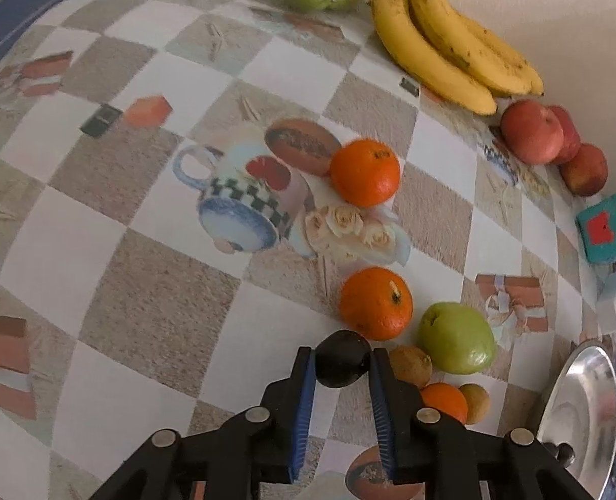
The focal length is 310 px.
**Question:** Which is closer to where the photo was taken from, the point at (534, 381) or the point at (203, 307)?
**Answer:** The point at (203, 307).

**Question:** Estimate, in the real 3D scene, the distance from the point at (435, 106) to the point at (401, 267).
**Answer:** 0.167 m.

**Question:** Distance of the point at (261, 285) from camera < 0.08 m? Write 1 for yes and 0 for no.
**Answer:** 0

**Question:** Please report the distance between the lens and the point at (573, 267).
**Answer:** 0.257 m.

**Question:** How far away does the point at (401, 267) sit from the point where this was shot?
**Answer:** 0.181 m.

